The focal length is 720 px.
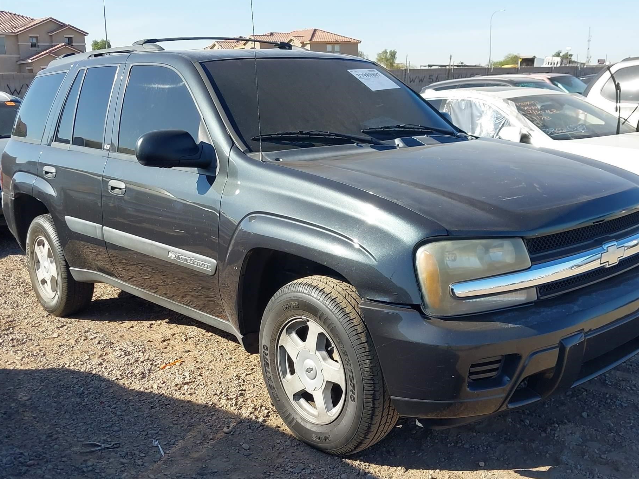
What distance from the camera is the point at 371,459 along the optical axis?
11.0ft

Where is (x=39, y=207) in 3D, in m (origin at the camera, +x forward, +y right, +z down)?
(5.79, -2.23, -0.26)

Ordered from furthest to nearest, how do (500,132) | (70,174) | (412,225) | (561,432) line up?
(500,132), (70,174), (561,432), (412,225)

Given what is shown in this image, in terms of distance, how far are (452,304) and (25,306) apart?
433cm

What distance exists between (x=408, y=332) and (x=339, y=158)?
1187 mm

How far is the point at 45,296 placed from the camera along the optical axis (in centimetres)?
567

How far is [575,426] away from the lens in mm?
3518

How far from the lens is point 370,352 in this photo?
2.96 meters

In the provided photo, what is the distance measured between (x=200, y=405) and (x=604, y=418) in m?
2.11

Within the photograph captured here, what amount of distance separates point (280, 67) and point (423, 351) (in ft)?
7.12

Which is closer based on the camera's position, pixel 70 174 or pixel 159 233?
pixel 159 233

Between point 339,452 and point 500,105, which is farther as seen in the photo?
point 500,105

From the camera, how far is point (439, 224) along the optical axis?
2.84 meters

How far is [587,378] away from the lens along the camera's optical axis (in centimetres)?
309

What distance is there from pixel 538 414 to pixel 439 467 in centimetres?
70

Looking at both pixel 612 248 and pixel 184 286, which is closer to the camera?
pixel 612 248

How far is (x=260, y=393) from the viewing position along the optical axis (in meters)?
4.07

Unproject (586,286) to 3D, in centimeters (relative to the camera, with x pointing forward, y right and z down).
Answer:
(313, 116, 20)

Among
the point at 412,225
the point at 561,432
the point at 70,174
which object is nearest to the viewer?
the point at 412,225

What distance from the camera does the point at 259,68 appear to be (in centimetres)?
421

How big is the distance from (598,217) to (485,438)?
1.18 meters

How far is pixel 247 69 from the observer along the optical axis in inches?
165

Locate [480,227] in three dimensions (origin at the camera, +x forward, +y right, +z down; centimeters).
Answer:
(286, 64, -5)
